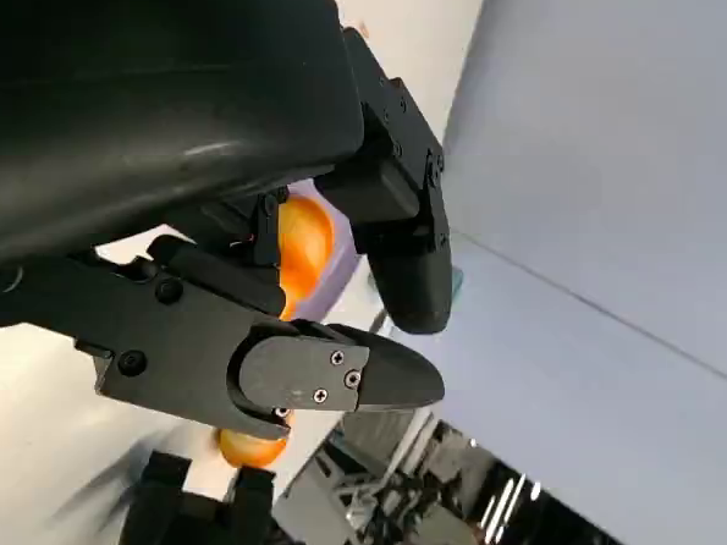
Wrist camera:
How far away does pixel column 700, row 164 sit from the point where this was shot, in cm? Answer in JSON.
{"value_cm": 46.1}
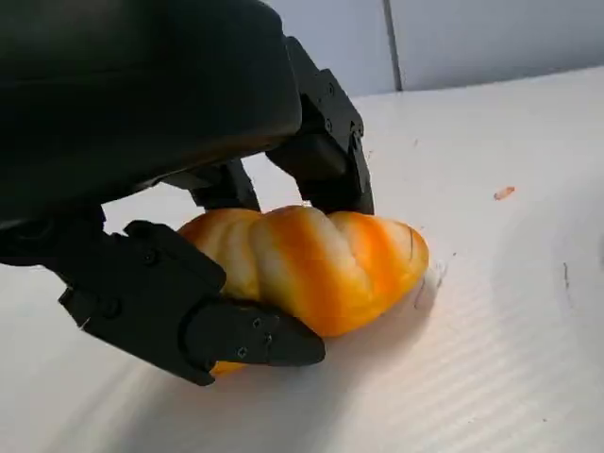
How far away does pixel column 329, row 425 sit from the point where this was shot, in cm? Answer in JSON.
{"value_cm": 10.6}
